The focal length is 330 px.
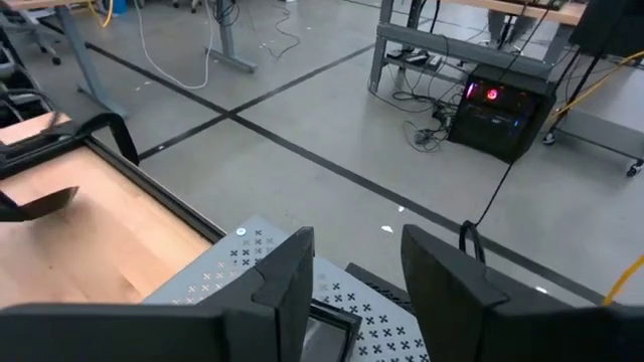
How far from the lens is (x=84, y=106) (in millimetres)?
2307

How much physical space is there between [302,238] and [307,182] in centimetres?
178.2

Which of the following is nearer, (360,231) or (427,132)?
(360,231)

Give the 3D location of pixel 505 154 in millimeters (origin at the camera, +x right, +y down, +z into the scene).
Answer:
(1180, -183, 2096)

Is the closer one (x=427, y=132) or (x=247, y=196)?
(x=247, y=196)

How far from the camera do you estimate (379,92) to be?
277.7 centimetres

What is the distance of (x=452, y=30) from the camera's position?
106.14 inches

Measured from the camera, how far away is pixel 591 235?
167.4 cm

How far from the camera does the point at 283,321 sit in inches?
2.49

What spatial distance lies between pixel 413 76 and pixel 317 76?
0.872 m

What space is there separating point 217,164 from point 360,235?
957 mm

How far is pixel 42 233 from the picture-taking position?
1.636ft

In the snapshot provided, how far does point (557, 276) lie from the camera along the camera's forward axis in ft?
4.850

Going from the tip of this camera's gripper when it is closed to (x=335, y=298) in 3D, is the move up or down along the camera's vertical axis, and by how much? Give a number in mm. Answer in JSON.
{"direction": "down", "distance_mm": 81}

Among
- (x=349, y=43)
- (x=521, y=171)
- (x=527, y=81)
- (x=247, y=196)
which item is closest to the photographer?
(x=247, y=196)

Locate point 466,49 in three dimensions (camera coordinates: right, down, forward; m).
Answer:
(0.952, -0.884, 2.153)

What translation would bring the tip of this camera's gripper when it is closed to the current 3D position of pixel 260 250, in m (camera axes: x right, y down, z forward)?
(-0.071, 0.047, 0.204)

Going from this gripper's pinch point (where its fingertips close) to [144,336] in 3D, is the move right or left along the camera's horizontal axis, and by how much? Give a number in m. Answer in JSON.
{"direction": "left", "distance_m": 0.030}

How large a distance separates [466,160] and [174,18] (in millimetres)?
3780

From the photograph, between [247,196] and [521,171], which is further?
[521,171]

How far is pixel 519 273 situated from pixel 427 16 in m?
2.417

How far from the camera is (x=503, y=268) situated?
149.1cm

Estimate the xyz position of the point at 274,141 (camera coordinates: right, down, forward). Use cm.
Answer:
(-32.4, -27.3, 215.2)

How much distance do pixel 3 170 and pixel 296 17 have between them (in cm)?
418.7

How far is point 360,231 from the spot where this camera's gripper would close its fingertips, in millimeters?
1535

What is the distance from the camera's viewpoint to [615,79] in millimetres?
2963

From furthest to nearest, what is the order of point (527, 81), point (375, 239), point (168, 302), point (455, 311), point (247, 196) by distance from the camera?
point (527, 81), point (247, 196), point (375, 239), point (168, 302), point (455, 311)
